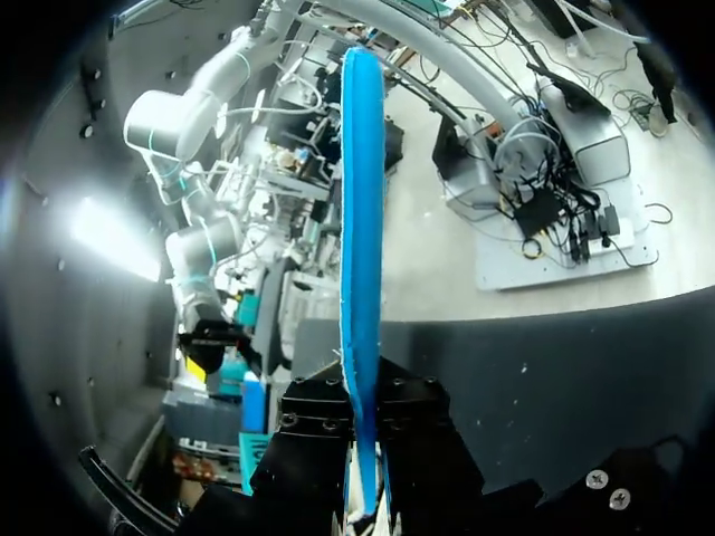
Question: Estimate the real-world distance between the point at (177, 260) and the point at (440, 225). A rough figure will do.
Answer: 1.3 m

Question: What's the depth of the point at (268, 211) in this frame? A rough figure will do.
Answer: 3.5 m

Question: What is the direct line distance between the point at (268, 211) and the point at (390, 271)? A rough figure will do.
Answer: 2.7 m

Question: From where this photo was taken, how far away is the point at (514, 192)? A rough figure will do.
Answer: 0.7 m

Question: What's the depth of the point at (322, 156) in this frame? A rough figure will do.
Answer: 2.0 m

Question: Now find how far the point at (514, 192) is from the point at (237, 459). A rough figure will do.
Answer: 4.3 m

Question: Estimate how far from the lens the point at (177, 260) is. A rough figure will do.
Answer: 0.4 m

Question: Range to the point at (440, 225)? A rough figure will do.
Answer: 1.3 m

